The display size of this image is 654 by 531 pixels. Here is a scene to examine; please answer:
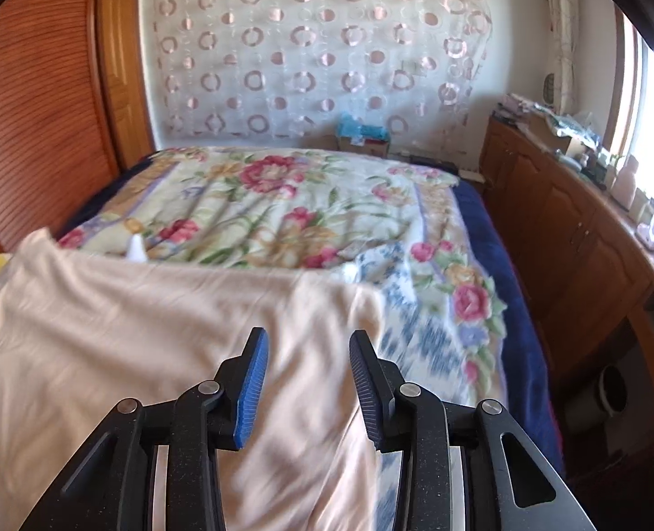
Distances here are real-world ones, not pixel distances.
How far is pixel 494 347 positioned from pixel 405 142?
1.501 m

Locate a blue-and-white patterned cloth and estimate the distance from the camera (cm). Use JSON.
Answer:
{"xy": [424, 326], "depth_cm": 22.2}

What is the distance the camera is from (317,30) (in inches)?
47.91

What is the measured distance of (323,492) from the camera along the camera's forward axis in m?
0.112

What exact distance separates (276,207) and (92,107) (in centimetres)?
92.7

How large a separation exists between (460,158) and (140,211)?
6.072 feet

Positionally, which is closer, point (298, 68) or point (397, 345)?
point (397, 345)

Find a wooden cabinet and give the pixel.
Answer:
[565, 236]

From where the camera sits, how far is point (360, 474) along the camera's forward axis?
0.126 meters

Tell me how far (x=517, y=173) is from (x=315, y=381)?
1604 mm

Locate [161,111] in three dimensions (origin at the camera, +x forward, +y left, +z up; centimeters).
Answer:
(157.5, 120.8, 115.9)

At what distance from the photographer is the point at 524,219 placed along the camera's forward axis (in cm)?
117.6

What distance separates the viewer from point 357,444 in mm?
138

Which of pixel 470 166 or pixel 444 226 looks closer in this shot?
pixel 444 226

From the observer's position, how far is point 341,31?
47.77 inches

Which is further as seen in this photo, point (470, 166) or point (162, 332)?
point (470, 166)

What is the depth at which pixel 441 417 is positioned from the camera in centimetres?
6.5

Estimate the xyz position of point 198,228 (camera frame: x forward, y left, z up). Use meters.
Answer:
(0.725, 0.360, 0.106)

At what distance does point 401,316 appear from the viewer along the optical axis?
22.9 cm
